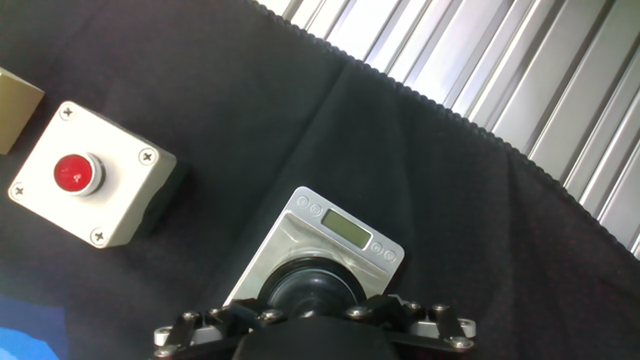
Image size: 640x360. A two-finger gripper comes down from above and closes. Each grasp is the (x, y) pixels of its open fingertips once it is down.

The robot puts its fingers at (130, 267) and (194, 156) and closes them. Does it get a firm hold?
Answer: No

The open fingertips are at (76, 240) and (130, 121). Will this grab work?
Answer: Yes

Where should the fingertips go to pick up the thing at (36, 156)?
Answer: [[71, 237], [123, 117]]

